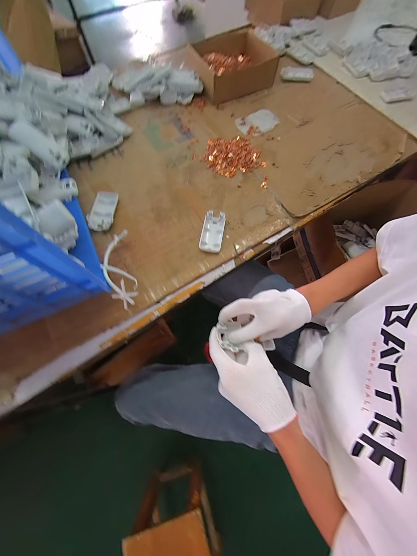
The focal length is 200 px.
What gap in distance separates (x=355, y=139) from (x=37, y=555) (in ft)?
7.957

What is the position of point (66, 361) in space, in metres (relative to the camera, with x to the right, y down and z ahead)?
(-0.248, 0.145, 0.352)

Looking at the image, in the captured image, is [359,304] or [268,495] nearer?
[359,304]

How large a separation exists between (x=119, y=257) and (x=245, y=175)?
35.4 centimetres

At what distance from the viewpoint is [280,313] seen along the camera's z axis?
29.9 cm

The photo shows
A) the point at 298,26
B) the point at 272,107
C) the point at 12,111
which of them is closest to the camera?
the point at 12,111

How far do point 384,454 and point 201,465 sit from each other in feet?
2.936

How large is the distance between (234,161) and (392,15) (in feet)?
2.853

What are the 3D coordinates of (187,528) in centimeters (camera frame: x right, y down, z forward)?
(-5.6, 65.6, 52.9)

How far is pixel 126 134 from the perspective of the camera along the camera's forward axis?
0.518 metres

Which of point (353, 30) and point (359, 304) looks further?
point (353, 30)

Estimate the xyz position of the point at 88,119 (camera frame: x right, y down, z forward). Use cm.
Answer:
(-29.2, -38.3, 49.0)

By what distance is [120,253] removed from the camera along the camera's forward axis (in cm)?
42.3

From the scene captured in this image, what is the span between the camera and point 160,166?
0.493 m

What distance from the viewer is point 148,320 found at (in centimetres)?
38.9

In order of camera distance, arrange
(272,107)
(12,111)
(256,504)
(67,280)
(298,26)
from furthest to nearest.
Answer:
(256,504), (298,26), (272,107), (12,111), (67,280)

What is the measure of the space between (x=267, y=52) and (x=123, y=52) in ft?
6.953

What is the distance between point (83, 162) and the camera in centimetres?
49.5

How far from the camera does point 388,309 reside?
0.272 meters

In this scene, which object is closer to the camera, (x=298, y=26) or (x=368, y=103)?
(x=368, y=103)

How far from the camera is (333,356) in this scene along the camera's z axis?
32.6cm

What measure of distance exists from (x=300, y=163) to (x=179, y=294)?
17.40 inches

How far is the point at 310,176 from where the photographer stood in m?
0.496
